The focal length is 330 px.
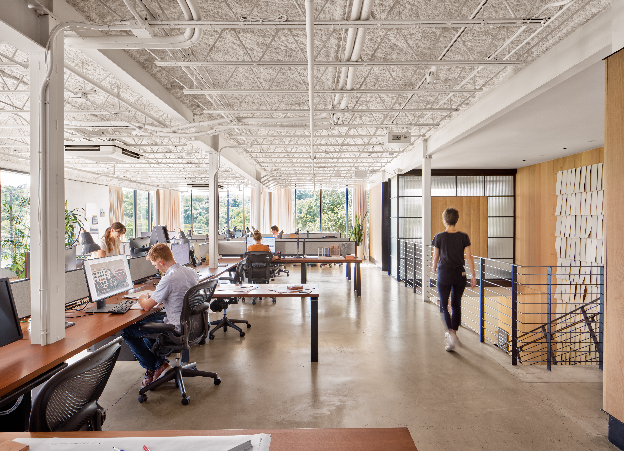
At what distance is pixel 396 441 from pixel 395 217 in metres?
8.46

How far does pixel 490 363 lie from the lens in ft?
11.2

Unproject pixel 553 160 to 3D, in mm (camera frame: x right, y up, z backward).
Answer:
(5366, 1431, -7398)

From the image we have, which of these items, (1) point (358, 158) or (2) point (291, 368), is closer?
(2) point (291, 368)

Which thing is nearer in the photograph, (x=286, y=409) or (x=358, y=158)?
(x=286, y=409)

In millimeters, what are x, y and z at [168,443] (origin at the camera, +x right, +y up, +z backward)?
(-445, -676, -1032)

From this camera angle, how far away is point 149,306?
286 centimetres

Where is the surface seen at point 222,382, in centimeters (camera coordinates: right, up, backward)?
(-81, -142, -303)

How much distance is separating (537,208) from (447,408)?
714cm

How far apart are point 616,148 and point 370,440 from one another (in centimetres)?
247

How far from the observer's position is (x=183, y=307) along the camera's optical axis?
271 cm

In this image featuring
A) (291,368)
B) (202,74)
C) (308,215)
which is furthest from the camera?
(308,215)

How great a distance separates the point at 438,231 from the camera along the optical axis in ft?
28.6

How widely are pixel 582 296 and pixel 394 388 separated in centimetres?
570

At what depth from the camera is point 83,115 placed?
593 cm

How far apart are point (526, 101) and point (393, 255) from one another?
611 cm

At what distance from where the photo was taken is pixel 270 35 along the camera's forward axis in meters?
3.27

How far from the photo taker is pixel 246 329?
4605mm

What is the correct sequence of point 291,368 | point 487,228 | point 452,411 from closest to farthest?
point 452,411
point 291,368
point 487,228

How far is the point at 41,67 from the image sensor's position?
2.22 m

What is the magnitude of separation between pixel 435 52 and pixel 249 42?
6.43 feet

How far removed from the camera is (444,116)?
5.38 metres

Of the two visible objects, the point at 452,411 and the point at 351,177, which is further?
the point at 351,177
